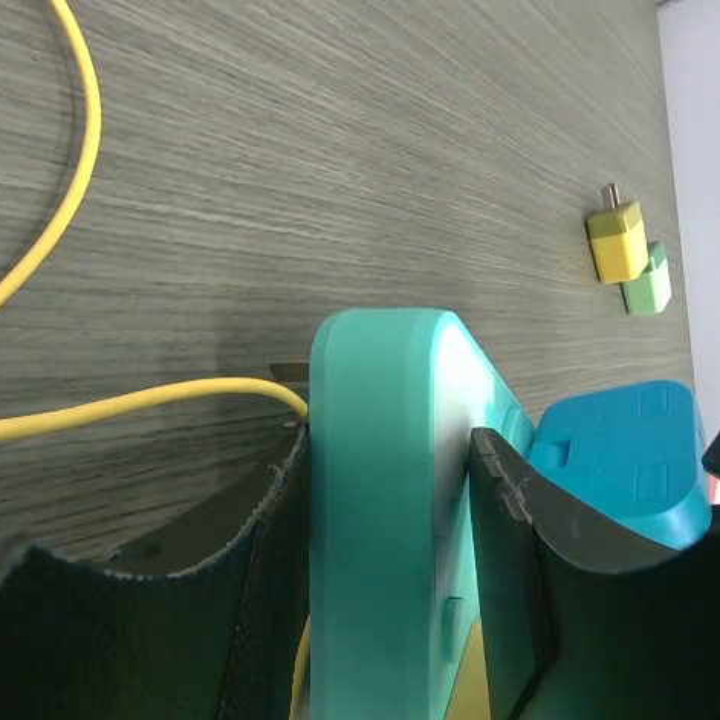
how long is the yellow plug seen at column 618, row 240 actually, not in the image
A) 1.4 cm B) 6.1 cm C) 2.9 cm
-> B) 6.1 cm
